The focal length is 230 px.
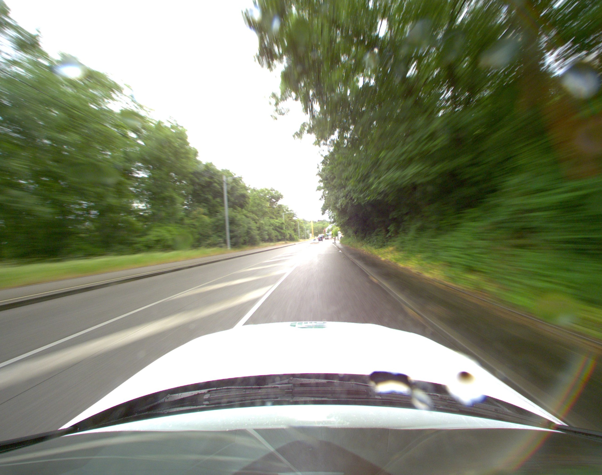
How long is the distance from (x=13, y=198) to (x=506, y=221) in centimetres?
1865

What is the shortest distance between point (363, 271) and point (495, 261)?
5.12 metres

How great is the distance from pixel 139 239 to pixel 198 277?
41.4 ft

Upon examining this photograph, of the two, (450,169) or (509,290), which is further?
(450,169)

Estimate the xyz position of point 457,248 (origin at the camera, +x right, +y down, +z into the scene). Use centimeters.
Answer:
(442, 36, 655)

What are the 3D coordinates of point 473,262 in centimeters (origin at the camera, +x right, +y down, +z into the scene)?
(433, 66, 578)

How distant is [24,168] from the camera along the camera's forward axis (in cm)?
1063

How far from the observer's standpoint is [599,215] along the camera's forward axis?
3559 millimetres

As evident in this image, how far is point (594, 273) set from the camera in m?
3.82

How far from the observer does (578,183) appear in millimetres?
3499

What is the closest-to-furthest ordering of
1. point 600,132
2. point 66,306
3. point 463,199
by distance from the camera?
point 600,132 < point 66,306 < point 463,199

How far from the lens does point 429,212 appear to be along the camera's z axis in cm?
932

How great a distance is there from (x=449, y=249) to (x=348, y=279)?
10.8ft

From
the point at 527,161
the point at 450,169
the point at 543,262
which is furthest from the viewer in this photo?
the point at 450,169

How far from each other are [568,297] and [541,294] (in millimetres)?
441

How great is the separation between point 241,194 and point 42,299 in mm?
27885

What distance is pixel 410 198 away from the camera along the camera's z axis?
11365 millimetres

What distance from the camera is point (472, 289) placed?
499 cm

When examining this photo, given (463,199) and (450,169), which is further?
(463,199)

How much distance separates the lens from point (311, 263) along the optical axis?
13.1 meters

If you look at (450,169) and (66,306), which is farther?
(450,169)

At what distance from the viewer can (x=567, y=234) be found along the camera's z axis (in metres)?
3.85

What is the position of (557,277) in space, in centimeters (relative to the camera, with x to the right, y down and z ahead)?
(416, 67, 371)
